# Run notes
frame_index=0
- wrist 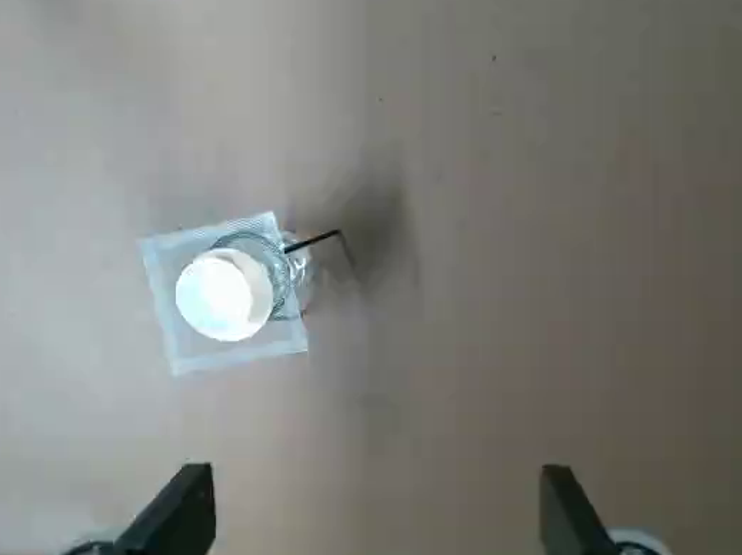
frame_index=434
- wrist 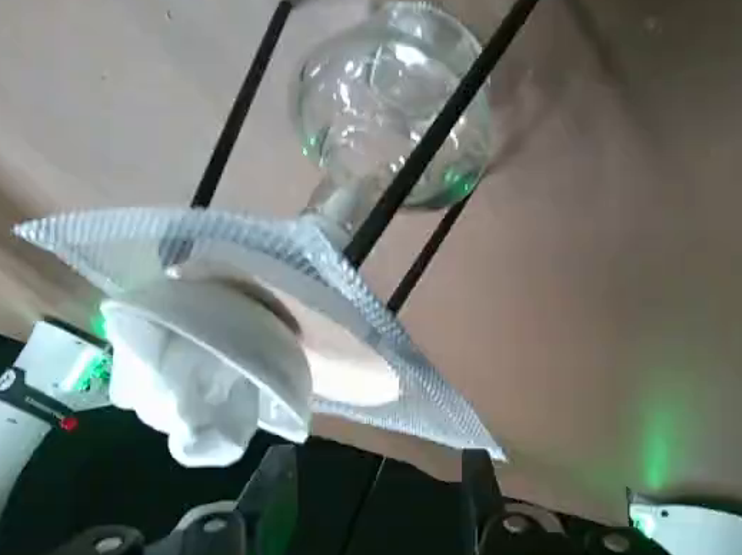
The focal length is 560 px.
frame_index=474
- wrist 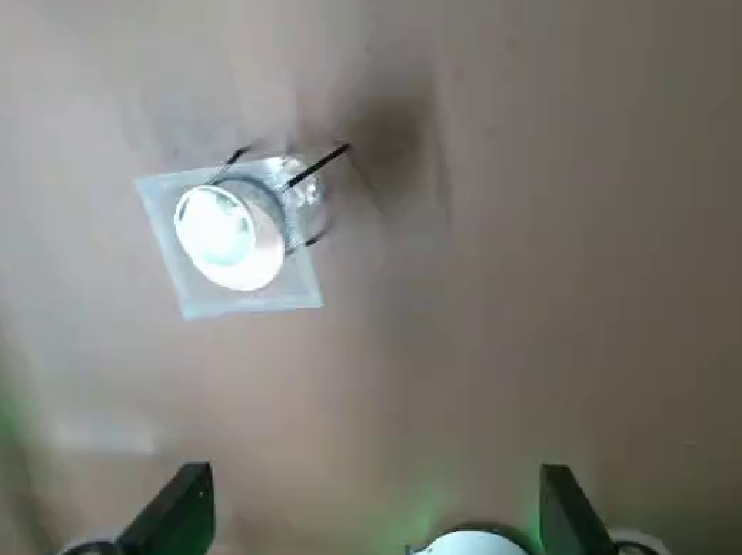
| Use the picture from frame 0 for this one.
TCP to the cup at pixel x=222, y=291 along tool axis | 0.33 m |
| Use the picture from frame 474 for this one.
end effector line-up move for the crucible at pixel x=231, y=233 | Left by 0.14 m, then up by 0.06 m |
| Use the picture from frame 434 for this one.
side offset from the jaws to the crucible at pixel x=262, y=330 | Left by 0.03 m |
